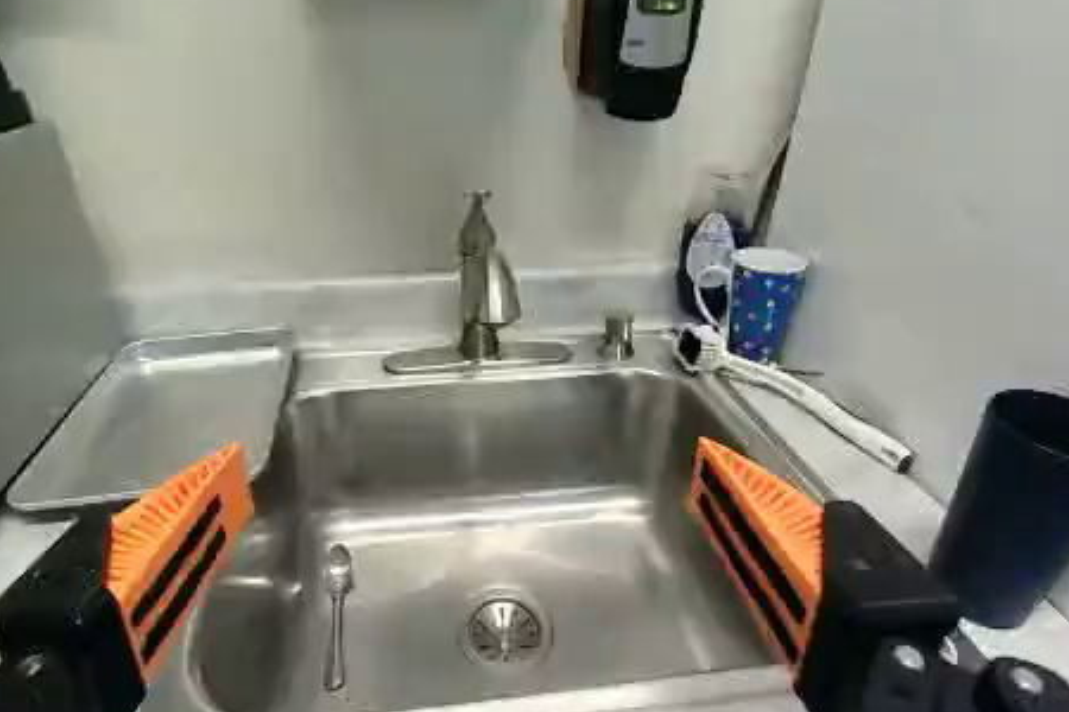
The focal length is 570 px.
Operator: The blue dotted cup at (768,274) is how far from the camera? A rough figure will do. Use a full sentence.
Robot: The depth of the blue dotted cup at (768,274) is 27 in.
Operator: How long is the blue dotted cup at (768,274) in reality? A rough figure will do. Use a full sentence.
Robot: In real life, the blue dotted cup at (768,274) is about 6 in long.
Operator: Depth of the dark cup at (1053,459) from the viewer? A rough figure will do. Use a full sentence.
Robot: The estimated depth of the dark cup at (1053,459) from the camera is 14 in.
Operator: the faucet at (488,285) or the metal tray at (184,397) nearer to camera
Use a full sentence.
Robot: For the faucet at (488,285) versus the metal tray at (184,397), closer to the camera is the faucet.
